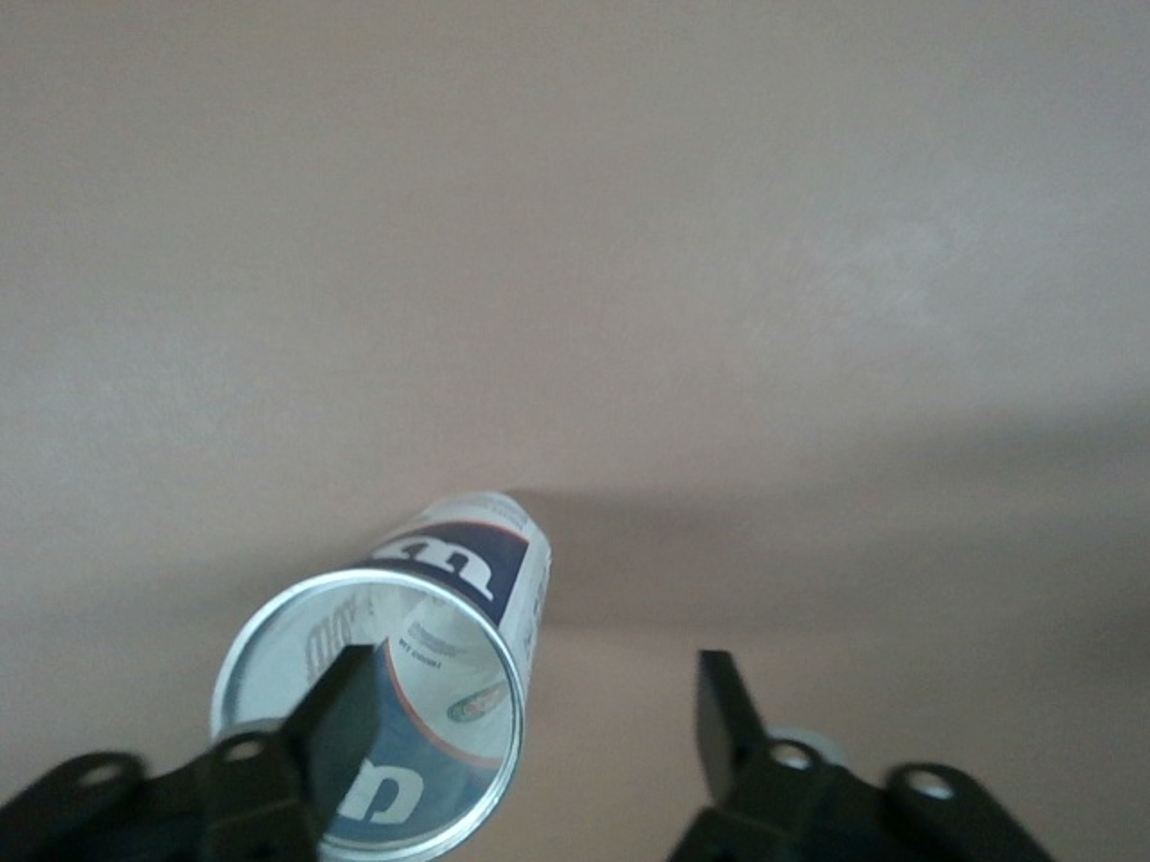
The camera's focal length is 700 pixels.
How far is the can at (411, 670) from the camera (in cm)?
17.3
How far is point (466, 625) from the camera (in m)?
0.236
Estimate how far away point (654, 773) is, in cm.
37.8
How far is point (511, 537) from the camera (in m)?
0.270
